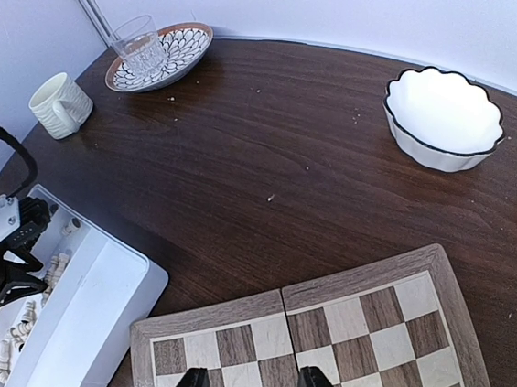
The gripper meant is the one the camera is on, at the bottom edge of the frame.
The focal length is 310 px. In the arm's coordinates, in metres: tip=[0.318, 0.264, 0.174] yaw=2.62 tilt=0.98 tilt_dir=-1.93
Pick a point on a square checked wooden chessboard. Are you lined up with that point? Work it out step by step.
Square checked wooden chessboard: pixel (374, 324)
Going straight down, the gripper lands at: (297, 383)
Error right in the picture ≈ 0.062 m
Error up in the picture ≈ 0.039 m
Picture right, in the arm's axes = (cos(yaw), sin(yaw)) = (cos(2.62), sin(2.62)) = (-0.867, 0.498)
Picture up, in the arm's axes = (-sin(yaw), cos(yaw)) = (-0.498, -0.867)
Move = error right × picture right + error up × picture up = 0.062 × (-0.867, 0.498) + 0.039 × (-0.498, -0.867) = (-0.073, -0.003) m
Goal = tip + move = (0.318, 0.264) + (-0.073, -0.003) = (0.245, 0.261) m
Length of the move = √((-0.073)² + (-0.003)²) = 0.073 m
Lined up (within 0.02 m)? 0.073 ≥ 0.02, so no
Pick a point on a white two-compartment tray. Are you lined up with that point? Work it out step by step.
White two-compartment tray: pixel (110, 287)
Going straight down, the gripper lands at: (297, 383)
Error right in the picture ≈ -0.195 m
Error up in the picture ≈ 0.097 m
Picture right, in the arm's axes = (cos(yaw), sin(yaw)) = (cos(2.62), sin(2.62)) = (-0.867, 0.498)
Picture up, in the arm's axes = (-sin(yaw), cos(yaw)) = (-0.498, -0.867)
Move = error right × picture right + error up × picture up = -0.195 × (-0.867, 0.498) + 0.097 × (-0.498, -0.867) = (0.121, -0.181) m
Goal = tip + move = (0.318, 0.264) + (0.121, -0.181) = (0.439, 0.083) m
Length of the move = √(0.121² + (-0.181)²) = 0.218 m
Lined up (within 0.02 m)? 0.218 ≥ 0.02, so no
